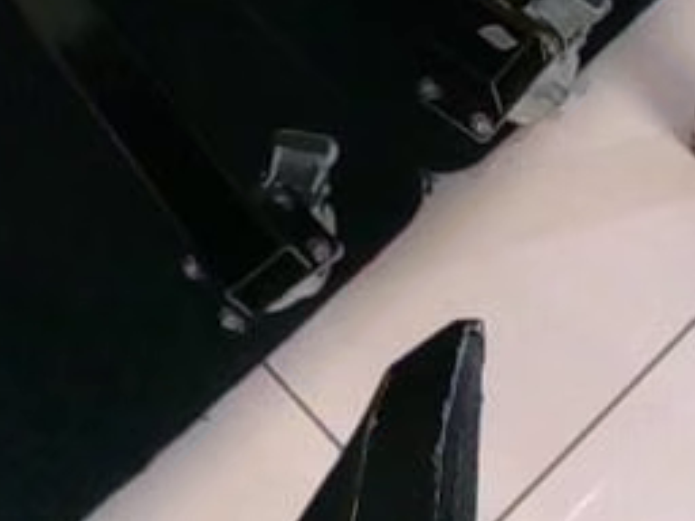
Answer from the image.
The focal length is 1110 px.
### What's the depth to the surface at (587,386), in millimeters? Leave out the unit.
710

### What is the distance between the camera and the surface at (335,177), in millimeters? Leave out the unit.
775

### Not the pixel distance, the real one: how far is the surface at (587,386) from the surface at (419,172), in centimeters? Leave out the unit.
19.0

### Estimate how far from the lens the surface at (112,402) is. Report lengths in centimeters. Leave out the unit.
76.7

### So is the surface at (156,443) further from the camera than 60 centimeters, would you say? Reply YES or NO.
YES

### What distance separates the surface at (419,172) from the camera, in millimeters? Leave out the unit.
770

